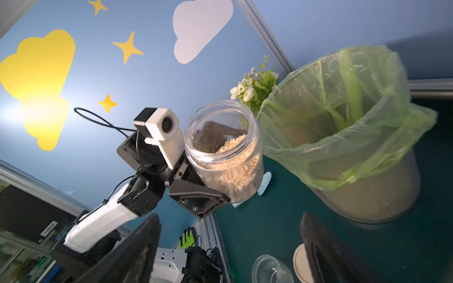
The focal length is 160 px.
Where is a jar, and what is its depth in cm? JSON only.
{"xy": [230, 171], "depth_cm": 16.3}
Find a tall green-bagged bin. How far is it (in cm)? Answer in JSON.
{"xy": [367, 184], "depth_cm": 27.6}
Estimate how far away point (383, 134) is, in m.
0.215
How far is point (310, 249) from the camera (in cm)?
8.6
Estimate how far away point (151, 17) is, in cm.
56.8
